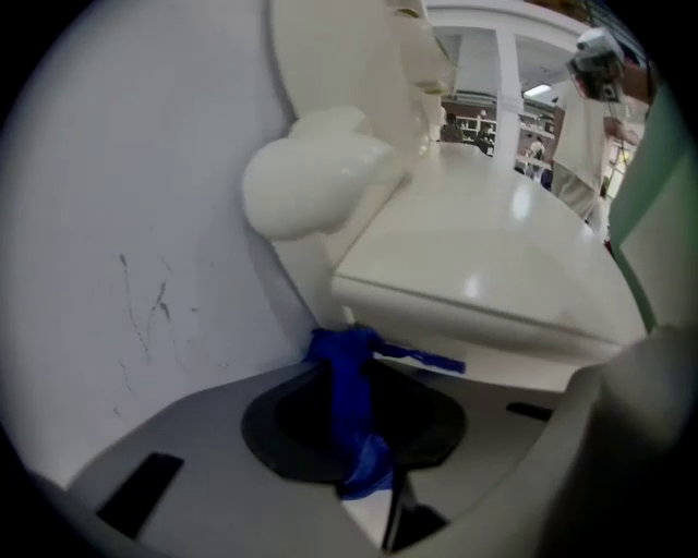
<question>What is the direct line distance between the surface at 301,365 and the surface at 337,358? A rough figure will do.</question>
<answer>2 centimeters</answer>
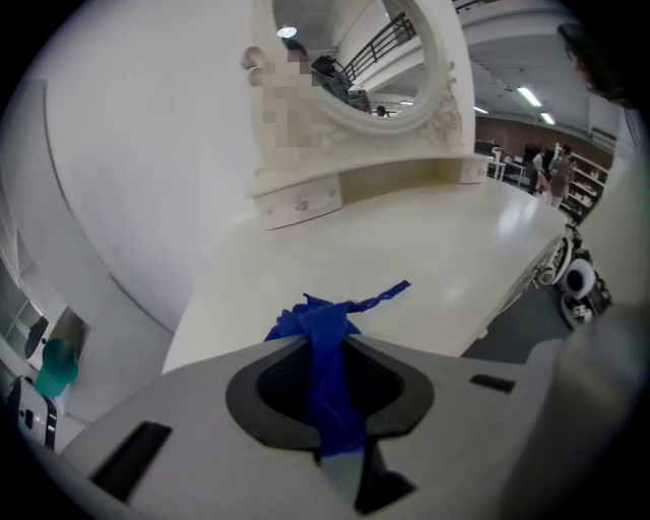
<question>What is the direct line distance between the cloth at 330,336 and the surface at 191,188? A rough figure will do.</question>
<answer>50 centimeters</answer>
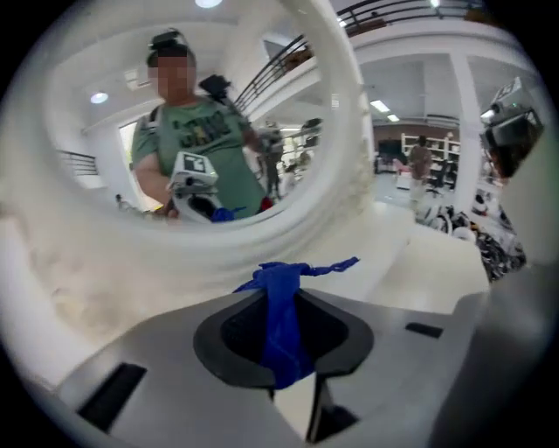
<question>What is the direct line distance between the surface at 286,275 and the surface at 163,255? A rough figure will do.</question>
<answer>11 centimeters</answer>
